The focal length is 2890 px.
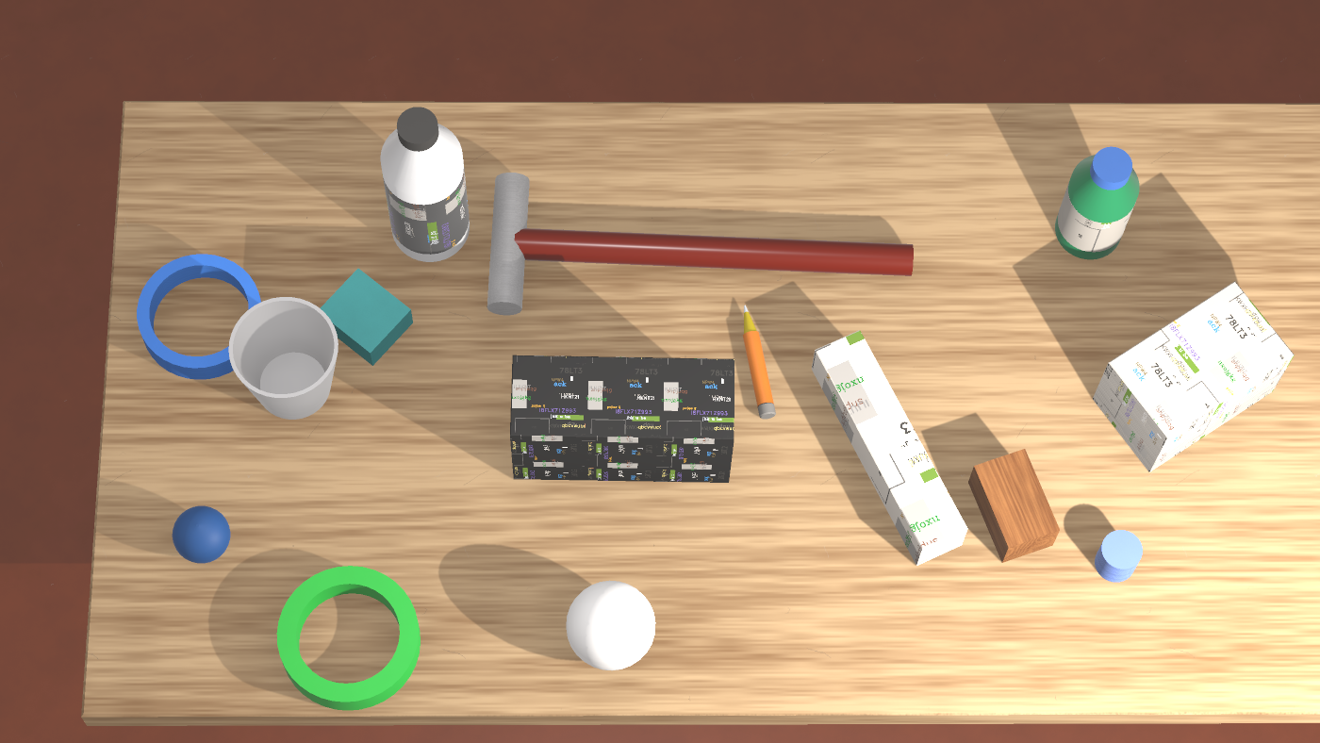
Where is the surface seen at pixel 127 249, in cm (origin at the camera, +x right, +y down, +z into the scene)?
(-41.6, -9.5, 225.6)

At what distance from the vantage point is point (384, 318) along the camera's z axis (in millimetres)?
2210

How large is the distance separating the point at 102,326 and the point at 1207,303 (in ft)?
3.982

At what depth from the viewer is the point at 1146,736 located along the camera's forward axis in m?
2.764

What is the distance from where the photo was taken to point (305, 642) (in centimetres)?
214.2

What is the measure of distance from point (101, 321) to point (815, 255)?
95.2cm

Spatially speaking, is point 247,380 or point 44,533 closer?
point 247,380

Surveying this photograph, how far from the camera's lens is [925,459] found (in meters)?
2.160

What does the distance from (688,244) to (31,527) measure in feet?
2.945

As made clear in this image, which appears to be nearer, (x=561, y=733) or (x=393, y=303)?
(x=393, y=303)

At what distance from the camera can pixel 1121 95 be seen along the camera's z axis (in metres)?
3.017

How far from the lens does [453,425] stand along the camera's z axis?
220.7 centimetres

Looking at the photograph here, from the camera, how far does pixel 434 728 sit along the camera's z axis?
275.4 cm

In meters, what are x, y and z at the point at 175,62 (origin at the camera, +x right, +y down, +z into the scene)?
(-0.505, -0.322, 3.011)

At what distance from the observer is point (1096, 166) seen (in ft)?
7.115

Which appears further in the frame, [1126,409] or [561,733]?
[561,733]

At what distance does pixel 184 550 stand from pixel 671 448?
36.8cm

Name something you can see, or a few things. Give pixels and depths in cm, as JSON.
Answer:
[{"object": "bottle", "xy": [425, 187], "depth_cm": 213.8}, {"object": "block", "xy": [1014, 505], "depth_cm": 215.2}]
